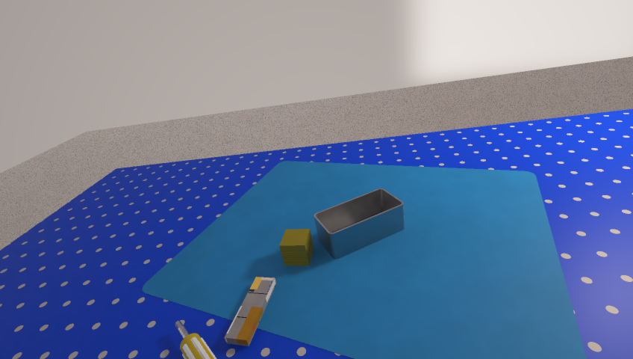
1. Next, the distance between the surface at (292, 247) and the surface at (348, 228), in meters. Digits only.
0.071
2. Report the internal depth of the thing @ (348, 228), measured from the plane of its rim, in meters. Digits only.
0.038
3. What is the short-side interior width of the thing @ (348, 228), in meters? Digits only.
0.049
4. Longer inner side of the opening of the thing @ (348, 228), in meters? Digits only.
0.106
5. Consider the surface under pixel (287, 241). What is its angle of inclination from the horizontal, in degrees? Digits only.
0
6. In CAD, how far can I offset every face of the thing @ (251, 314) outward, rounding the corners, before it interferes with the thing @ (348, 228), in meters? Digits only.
0.076
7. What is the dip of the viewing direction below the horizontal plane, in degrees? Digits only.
27
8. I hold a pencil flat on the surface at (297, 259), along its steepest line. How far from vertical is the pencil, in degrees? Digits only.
0
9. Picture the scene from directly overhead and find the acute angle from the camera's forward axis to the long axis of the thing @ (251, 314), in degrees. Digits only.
18
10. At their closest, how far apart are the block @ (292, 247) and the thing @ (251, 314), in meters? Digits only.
0.030
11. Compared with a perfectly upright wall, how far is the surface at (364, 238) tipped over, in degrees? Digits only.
0
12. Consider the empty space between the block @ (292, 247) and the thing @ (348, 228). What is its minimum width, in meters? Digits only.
0.012
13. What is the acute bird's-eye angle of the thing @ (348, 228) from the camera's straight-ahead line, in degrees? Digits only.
70
